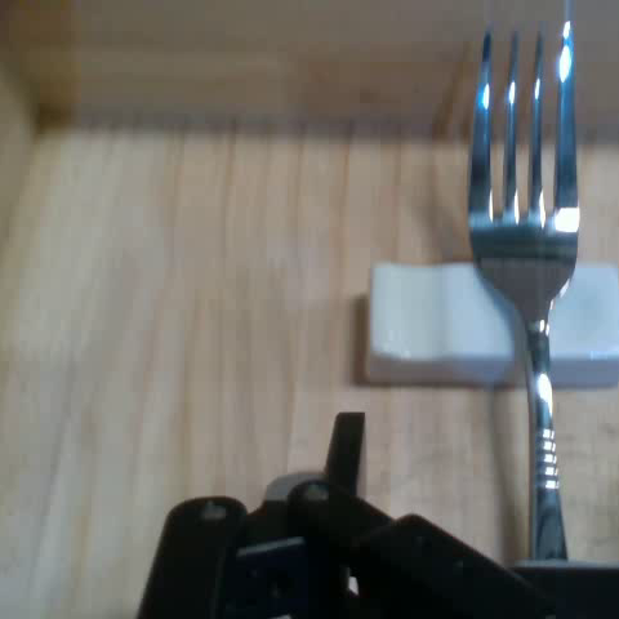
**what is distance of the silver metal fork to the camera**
about 22.4cm

